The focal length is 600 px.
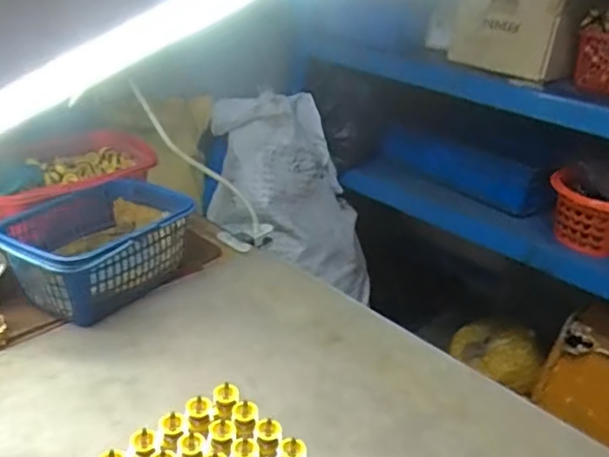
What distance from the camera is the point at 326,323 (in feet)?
2.589

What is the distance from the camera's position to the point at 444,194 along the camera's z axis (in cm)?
142.8

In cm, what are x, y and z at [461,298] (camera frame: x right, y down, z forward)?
(46.9, 21.0, 179.0)

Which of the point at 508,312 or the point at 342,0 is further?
the point at 508,312

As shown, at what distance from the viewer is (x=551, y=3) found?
42.96 inches

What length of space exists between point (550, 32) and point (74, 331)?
0.967 m

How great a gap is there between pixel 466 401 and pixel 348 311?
0.195 meters

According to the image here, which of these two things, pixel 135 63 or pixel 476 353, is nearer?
pixel 135 63

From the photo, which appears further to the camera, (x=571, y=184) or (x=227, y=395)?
(x=571, y=184)

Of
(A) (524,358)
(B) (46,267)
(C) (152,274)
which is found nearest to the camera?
(B) (46,267)

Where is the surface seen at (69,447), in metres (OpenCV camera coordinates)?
(-0.232, 0.216, 0.586)

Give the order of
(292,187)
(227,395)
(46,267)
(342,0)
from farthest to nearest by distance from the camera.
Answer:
1. (292,187)
2. (342,0)
3. (46,267)
4. (227,395)

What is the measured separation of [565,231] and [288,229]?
0.559m

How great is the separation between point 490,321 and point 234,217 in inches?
38.04

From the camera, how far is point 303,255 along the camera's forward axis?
128.2 centimetres

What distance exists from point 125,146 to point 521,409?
2.523 ft

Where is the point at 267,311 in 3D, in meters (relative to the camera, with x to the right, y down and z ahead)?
(-0.049, 0.109, 0.783)

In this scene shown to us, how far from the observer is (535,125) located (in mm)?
1178

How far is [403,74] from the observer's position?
142.7cm

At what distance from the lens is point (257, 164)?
1262mm

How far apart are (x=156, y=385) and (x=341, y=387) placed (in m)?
0.213

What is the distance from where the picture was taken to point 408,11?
1284mm

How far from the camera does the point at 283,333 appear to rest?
759 mm
